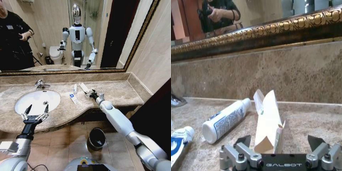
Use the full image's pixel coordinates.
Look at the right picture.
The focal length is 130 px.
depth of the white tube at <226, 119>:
0.289 metres
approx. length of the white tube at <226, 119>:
0.138 metres
